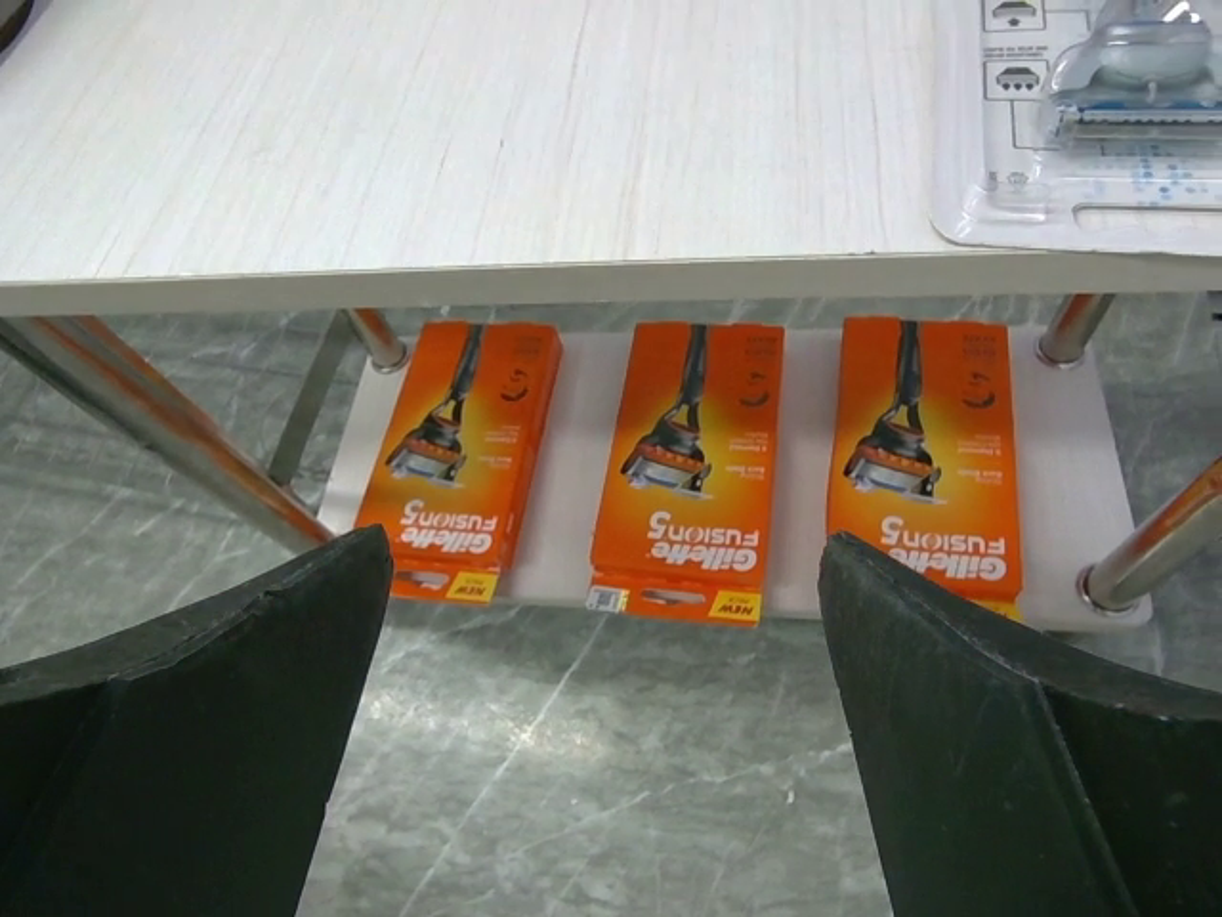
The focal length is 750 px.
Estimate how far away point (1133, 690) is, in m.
0.072
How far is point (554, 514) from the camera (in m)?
0.476
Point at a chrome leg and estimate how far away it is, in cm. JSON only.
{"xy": [1186, 526], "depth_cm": 31.6}
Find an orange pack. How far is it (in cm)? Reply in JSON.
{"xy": [447, 491], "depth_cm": 47.2}
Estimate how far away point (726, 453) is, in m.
0.453
